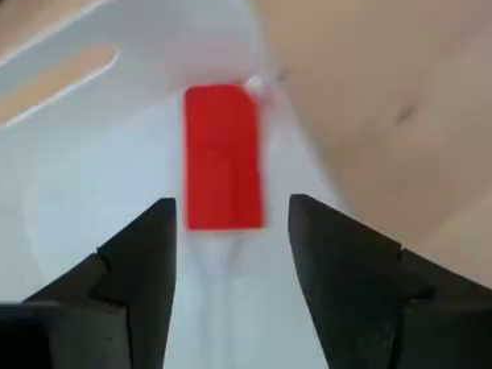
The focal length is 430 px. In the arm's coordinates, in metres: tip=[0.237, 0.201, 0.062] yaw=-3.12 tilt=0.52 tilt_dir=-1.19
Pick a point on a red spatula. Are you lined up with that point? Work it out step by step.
Red spatula: at (224, 156)
Going straight down, the gripper lands at: (248, 204)
Gap right in the picture ≈ -0.009 m
Gap up in the picture ≈ 0.020 m
Picture right, in the arm's axes = (cos(yaw), sin(yaw)) = (cos(-3.12), sin(-3.12)) = (-1.000, -0.022)
Picture up, in the arm's axes = (-sin(yaw), cos(yaw)) = (0.022, -1.000)
Move = gap right × picture right + gap up × picture up = -0.009 × (-1.000, -0.022) + 0.020 × (0.022, -1.000) = (0.009, -0.020) m
Target = tip + move = (0.237, 0.201) + (0.009, -0.020) = (0.246, 0.181) m
Length of the move = √(0.009² + (-0.020)²) = 0.022 m
Lined up (within 0.02 m)? 0.022 ≥ 0.02, so no
